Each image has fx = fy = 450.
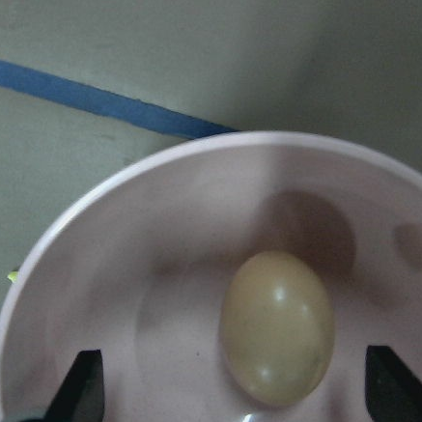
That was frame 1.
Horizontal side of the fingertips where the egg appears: right
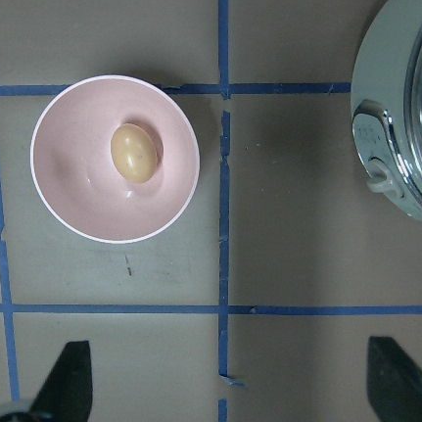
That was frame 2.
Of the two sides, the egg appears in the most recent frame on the left.
